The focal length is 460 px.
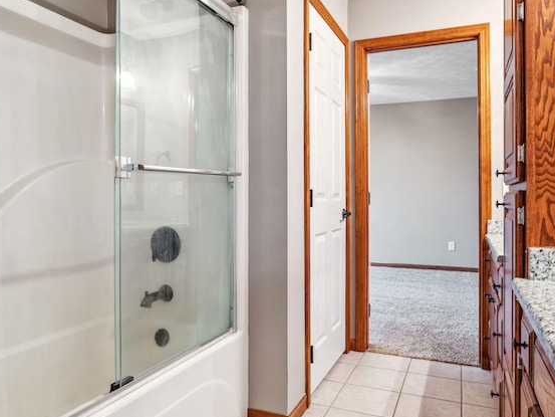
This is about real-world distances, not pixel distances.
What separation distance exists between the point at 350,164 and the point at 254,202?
126cm

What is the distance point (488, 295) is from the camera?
2.66 meters

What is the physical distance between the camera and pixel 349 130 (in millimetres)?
3237

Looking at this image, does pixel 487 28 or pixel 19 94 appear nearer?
pixel 19 94

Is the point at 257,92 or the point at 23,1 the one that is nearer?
the point at 23,1

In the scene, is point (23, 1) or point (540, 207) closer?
point (540, 207)

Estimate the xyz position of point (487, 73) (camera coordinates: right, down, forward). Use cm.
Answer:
(136, -87, 296)

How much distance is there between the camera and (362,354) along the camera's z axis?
3186 millimetres

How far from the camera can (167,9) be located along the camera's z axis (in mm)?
1755

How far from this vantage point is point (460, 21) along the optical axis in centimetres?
303

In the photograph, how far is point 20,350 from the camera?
1.73 m

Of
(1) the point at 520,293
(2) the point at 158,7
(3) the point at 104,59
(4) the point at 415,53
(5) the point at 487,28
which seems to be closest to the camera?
(1) the point at 520,293

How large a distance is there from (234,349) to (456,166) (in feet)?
17.6

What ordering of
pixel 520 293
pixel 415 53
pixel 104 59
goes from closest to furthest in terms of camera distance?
pixel 520 293 < pixel 104 59 < pixel 415 53

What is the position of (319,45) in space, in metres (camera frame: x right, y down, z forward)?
(0.24, -0.94, 2.62)

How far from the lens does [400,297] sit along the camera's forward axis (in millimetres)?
4905

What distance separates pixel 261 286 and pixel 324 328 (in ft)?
2.39

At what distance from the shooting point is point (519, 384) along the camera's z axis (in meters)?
1.37

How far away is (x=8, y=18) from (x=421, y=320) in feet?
12.0

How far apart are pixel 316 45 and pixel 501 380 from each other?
1908 millimetres

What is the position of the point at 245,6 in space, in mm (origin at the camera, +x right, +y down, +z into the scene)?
(-154, -964, 2176)

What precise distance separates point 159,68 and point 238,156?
57 centimetres

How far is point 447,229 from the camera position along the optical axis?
6.60 m
